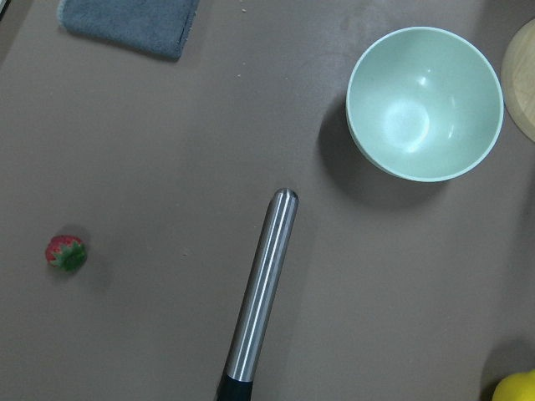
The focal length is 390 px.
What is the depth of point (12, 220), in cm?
36.0
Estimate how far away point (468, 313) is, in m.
0.36
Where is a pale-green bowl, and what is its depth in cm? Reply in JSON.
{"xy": [424, 102], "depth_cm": 36.9}
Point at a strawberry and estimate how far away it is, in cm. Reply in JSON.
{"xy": [65, 250], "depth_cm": 33.2}
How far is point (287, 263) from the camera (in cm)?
36.4
